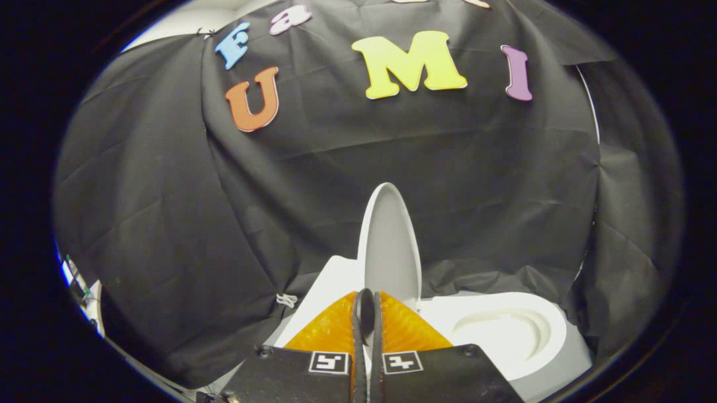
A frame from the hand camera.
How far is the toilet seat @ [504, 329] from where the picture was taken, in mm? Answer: In camera coordinates, the toilet seat @ [504, 329] has a depth of 339 mm.
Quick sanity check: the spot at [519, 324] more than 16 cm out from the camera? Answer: yes
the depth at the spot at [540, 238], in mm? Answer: The camera is separated from the spot at [540, 238] by 775 mm.
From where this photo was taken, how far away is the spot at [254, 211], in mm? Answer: The spot at [254, 211] is at a depth of 1042 mm.
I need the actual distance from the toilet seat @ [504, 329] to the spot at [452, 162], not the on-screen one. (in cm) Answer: Going straight from the toilet seat @ [504, 329] to the spot at [452, 162] covers 71.4 cm.
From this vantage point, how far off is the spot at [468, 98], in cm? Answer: Looking through the camera, the spot at [468, 98] is about 64.3 cm away.
